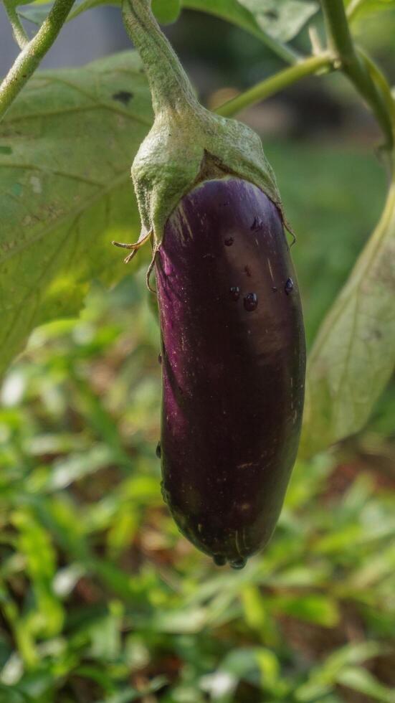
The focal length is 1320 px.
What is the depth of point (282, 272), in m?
0.441
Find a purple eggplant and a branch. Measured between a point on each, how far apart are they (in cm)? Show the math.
Purple eggplant: at (227, 366), depth: about 44.2 cm
Branch: at (277, 83), depth: about 56.7 cm
Offset in the image plane: about 12.2 cm
Depth offset = 56.7 - 44.2 = 12.5 cm
Distance = sqrt(offset in the image plane^2 + depth offset^2) = sqrt(12.2^2 + 12.5^2) = 17.5 cm
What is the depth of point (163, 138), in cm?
43.5
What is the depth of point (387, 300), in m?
0.590
